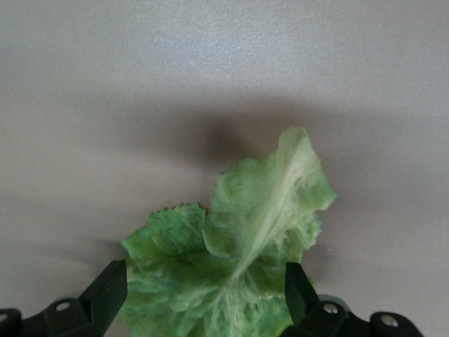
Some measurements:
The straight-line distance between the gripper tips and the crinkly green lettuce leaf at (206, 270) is 2 centimetres.
